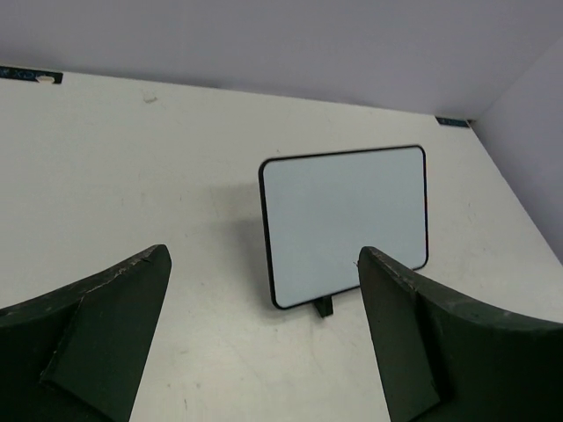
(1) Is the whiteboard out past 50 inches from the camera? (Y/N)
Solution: N.
